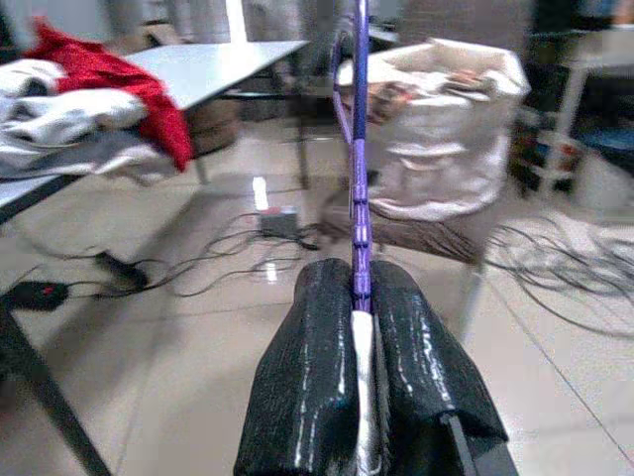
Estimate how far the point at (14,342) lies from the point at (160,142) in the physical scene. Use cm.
33.7 cm
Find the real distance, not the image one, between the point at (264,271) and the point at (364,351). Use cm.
130.1 cm
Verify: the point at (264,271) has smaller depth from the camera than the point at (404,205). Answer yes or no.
no
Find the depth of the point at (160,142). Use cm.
63.2 cm
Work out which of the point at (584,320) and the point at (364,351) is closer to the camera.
the point at (364,351)
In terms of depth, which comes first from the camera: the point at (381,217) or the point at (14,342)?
the point at (14,342)
